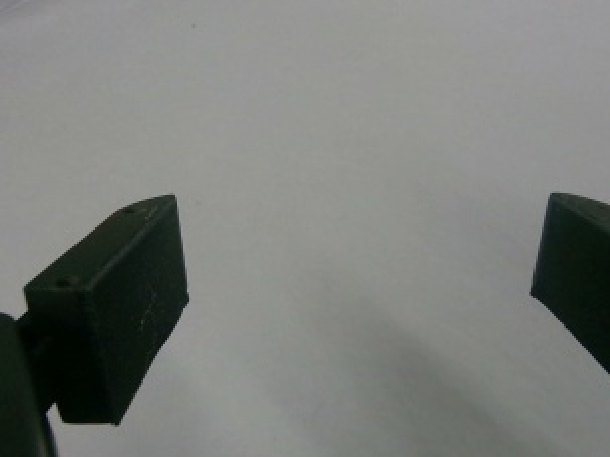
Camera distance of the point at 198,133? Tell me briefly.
Roughly 8.8 in.
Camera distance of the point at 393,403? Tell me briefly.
Roughly 5.3 in.
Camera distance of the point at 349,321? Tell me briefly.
Roughly 6.1 in.
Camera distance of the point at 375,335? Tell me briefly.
Roughly 5.9 in.
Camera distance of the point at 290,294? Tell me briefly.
Roughly 6.4 in.
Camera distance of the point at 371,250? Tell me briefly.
Roughly 6.7 in.
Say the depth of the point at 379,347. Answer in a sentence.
The point at 379,347 sits about 5.8 in away.
